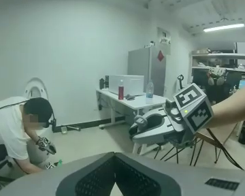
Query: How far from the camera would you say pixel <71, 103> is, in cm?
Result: 169.6 cm
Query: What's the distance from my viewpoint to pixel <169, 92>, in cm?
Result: 269.3 cm
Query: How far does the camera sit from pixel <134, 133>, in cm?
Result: 26.6 cm
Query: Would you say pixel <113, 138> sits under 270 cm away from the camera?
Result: Yep
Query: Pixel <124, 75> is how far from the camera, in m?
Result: 1.206 m
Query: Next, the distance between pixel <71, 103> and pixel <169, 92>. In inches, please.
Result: 95.3 in
